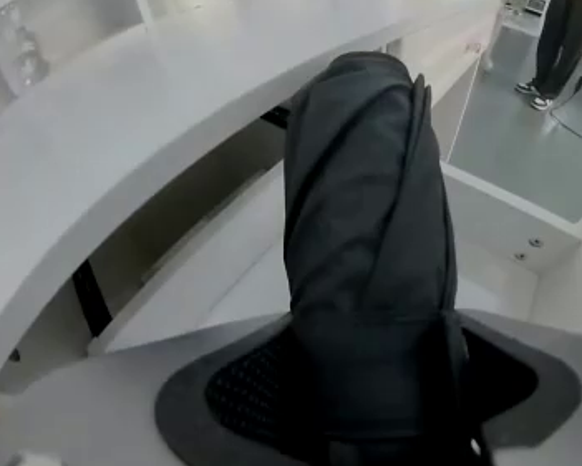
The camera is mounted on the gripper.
What is the distance between the camera and the folded umbrella at (363, 201)? A rough figure will do. Write numbers in words.
Ten centimetres.

Depth reading at the point at (186, 131)? A rough figure will do. Write numbers in words.
Ten centimetres.

Find the depth of the point at (468, 35). A rough figure will do. Write numbers in words.
Twenty-seven centimetres.

Which is the more distant of the point at (158, 179) and the point at (463, 148)?
The point at (463, 148).

What distance separates the point at (365, 115) from the camera? A rough figure will do. Write numbers in words.
Nine centimetres.

How far is the point at (514, 169) from where the picture was taken? A rough figure will do. Write numbers in words.
Ninety-one centimetres.

depth from camera for the point at (193, 317)
A rough figure will do. Write numbers in words.
Twenty-eight centimetres.

